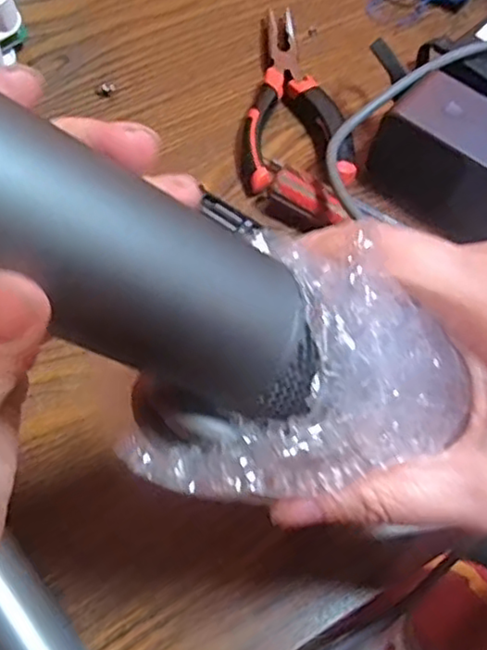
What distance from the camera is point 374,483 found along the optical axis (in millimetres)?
158

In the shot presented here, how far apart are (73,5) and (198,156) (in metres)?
0.163

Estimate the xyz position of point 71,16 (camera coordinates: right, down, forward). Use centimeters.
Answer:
(-12.4, -22.3, 45.5)

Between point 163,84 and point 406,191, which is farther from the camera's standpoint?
point 163,84

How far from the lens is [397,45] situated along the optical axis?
47.1 centimetres

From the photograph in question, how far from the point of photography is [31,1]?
458mm

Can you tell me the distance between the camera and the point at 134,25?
1.487ft

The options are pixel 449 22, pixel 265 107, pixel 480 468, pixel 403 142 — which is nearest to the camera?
pixel 480 468

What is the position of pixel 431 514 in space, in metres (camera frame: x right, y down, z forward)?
(0.044, 0.045, 0.157)

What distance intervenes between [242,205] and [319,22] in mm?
172

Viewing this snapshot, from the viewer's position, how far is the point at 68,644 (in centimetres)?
25.9

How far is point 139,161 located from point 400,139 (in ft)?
0.914

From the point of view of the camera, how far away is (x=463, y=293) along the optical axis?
5.98 inches

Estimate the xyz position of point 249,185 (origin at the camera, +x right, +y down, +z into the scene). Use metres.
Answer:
(0.003, -0.087, 0.404)

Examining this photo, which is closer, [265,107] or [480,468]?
[480,468]

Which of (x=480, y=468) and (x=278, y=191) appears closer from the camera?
(x=480, y=468)

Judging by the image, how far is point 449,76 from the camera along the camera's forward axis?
0.388 metres

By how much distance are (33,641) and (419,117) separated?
0.327 meters

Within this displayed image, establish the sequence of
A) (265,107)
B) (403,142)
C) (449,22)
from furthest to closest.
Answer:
(449,22)
(265,107)
(403,142)

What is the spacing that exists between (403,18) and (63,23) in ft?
0.809

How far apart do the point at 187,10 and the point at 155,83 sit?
0.074 meters

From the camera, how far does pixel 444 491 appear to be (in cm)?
15.8

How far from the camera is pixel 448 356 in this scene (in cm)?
15.7
